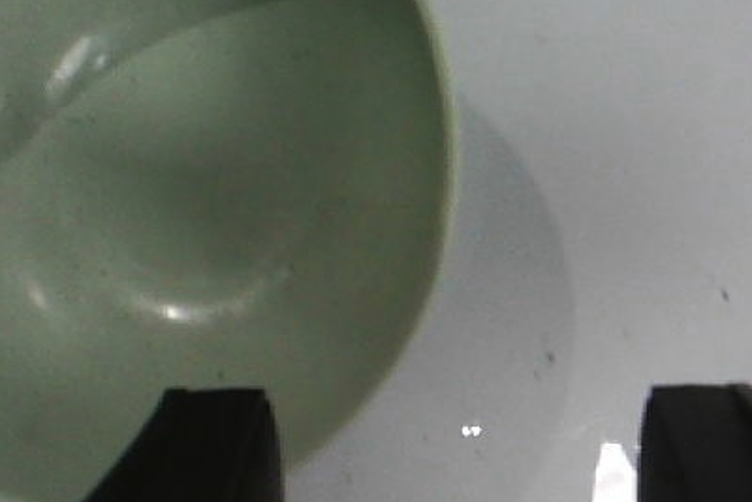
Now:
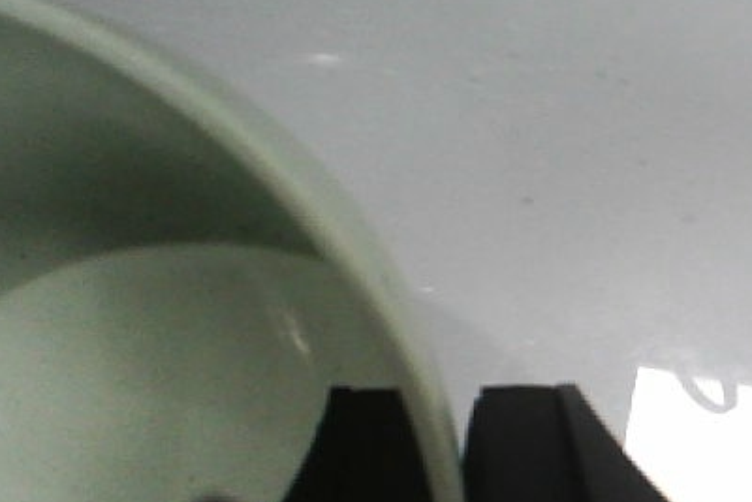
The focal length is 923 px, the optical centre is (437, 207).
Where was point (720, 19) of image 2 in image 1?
out of view
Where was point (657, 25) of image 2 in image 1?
out of view
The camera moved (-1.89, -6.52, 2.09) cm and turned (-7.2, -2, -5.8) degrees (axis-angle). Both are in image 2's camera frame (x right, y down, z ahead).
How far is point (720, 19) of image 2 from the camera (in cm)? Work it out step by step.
Match in image 1: out of view, so can't triangulate
Depth ≈ 19.3 cm
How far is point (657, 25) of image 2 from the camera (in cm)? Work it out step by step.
Match in image 1: out of view, so can't triangulate
Depth ≈ 19.5 cm
